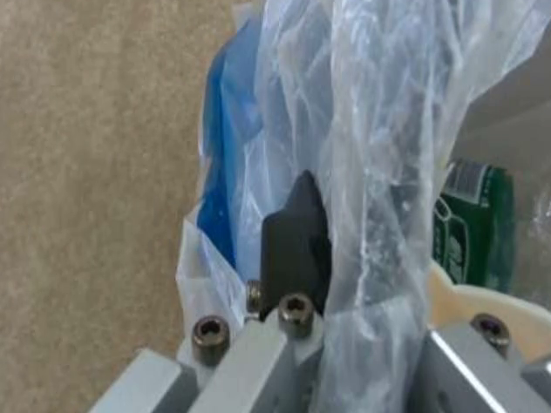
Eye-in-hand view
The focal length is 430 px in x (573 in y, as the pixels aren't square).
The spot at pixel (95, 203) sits 38.4 centimeters from the camera.
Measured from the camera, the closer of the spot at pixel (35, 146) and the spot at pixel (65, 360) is the spot at pixel (65, 360).
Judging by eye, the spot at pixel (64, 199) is 38.2 centimeters from the camera.
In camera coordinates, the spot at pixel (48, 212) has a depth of 37.6 centimeters.
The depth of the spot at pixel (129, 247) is 37.6 centimeters.
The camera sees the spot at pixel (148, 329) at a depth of 35.5 centimeters.
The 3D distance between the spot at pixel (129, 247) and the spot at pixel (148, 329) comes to 5.9 centimeters.
